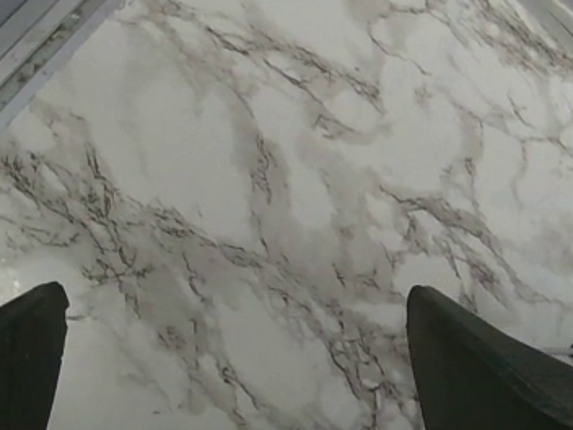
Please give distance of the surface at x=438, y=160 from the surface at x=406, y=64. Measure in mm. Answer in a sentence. They're about 72 millimeters apart.
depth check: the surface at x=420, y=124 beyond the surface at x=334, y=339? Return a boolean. True
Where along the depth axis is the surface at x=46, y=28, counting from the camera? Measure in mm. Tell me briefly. Maybe 371 millimeters.
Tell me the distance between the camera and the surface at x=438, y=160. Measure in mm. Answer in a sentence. The camera is 453 millimeters from the surface at x=438, y=160.
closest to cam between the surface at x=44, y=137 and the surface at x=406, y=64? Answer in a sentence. Pretty sure it's the surface at x=44, y=137.
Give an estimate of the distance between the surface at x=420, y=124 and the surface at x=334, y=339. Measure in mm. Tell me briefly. Somewhere around 165 millimeters.
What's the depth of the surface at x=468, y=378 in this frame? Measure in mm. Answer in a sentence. It's roughly 106 millimeters from the lens.
